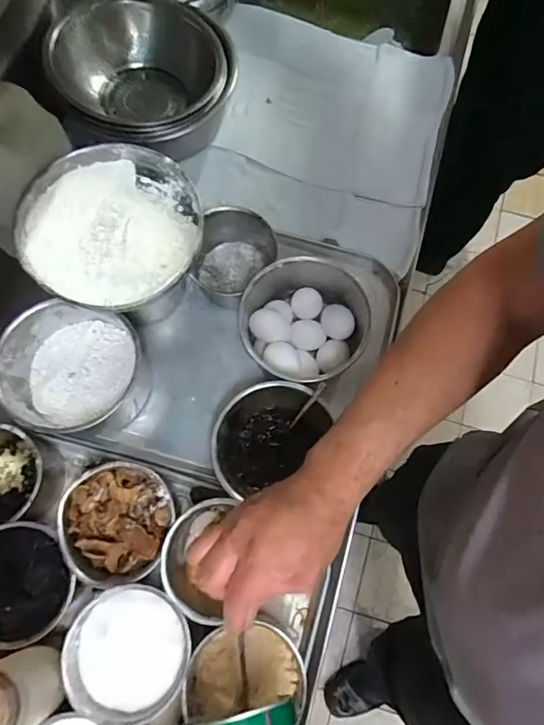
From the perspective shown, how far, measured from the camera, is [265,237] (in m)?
0.671

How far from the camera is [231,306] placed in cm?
66.3

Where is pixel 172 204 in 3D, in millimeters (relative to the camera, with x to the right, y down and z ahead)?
(-122, -200, 581)

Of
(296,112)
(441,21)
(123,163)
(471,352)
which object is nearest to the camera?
(471,352)

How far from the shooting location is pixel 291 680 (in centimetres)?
46.6

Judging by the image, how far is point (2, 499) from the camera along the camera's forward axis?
58.2 centimetres

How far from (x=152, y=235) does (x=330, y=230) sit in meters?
0.282

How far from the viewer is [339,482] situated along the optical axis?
15.18 inches

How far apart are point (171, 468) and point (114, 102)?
0.534 meters

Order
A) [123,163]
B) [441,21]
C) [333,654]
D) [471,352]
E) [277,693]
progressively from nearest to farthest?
[471,352]
[277,693]
[123,163]
[333,654]
[441,21]

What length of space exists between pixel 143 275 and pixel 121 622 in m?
0.370

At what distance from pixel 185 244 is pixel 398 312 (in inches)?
12.81

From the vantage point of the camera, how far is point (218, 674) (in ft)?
1.567

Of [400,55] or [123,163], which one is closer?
[123,163]

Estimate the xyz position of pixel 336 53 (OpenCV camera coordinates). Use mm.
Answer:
(112, -532, 771)

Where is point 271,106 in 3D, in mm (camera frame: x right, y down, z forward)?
(1, -426, 752)

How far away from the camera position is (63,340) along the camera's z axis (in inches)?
23.40

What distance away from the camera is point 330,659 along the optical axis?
4.145 feet

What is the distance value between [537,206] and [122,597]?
1717 mm

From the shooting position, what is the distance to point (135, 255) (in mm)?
542

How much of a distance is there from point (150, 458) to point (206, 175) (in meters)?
0.420

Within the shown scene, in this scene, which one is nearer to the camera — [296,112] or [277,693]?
[277,693]
